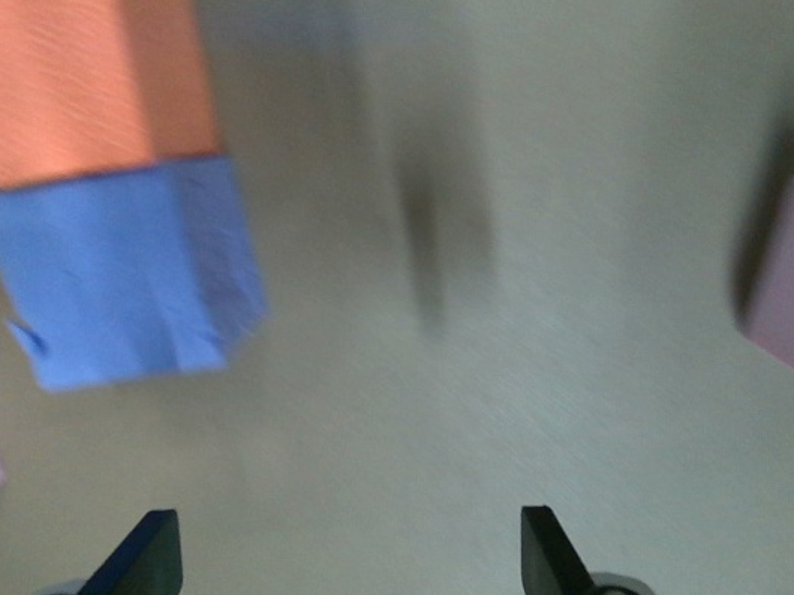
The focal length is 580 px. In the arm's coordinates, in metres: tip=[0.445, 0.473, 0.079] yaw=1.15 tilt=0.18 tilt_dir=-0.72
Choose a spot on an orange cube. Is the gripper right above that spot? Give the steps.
Orange cube: pixel (59, 63)
Spot straight below the gripper: (371, 392)
Error right in the picture ~ -0.075 m
Error up in the picture ~ 0.122 m
Picture right, in the arm's axes = (cos(yaw), sin(yaw)) = (cos(1.15), sin(1.15)) = (0.408, 0.913)
Picture up, in the arm's axes = (-sin(yaw), cos(yaw)) = (-0.913, 0.408)
Move = error right * picture right + error up * picture up = -0.075 * (0.408, 0.913) + 0.122 * (-0.913, 0.408) = (-0.142, -0.019) m
New position = tip + move = (0.445, 0.473) + (-0.142, -0.019) = (0.303, 0.454) m
Length of the move = sqrt((-0.142)**2 + (-0.019)**2) = 0.143 m
Lined up (within 0.02 m)? 0.143 >= 0.02, so no
